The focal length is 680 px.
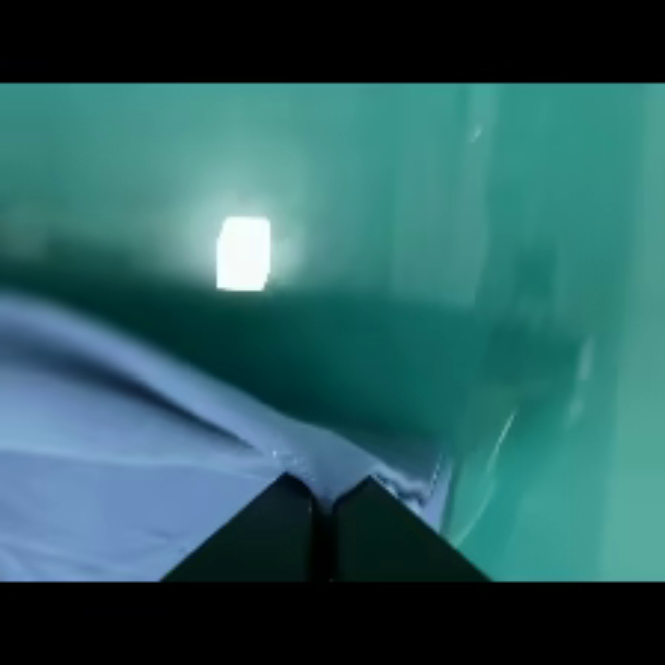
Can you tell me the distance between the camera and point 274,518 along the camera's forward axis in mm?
127

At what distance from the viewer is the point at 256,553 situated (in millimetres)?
113

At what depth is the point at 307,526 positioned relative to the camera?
125 millimetres

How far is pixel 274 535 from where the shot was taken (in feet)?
0.391

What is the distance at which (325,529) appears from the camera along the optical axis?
13.9 centimetres

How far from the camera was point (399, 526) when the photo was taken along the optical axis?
0.404ft

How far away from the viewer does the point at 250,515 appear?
0.420 ft
